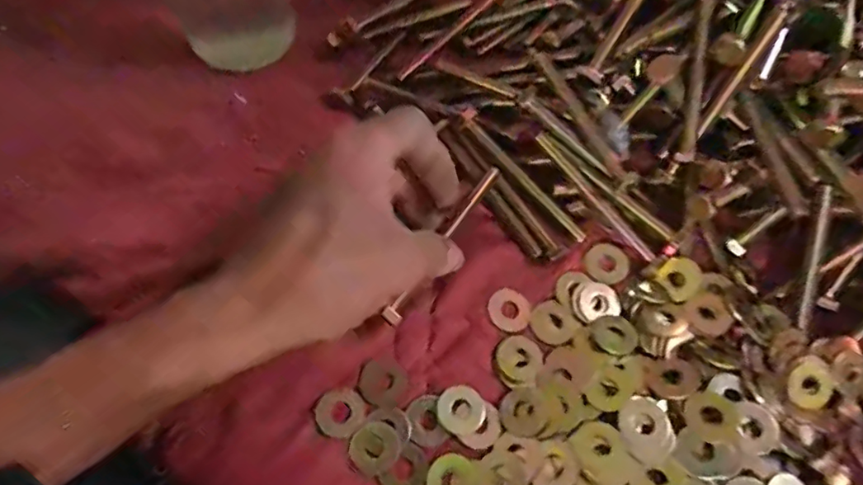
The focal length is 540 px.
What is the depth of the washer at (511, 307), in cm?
30.2
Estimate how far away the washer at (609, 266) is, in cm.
31.7
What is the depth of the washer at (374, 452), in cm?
27.0
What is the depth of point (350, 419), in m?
0.273
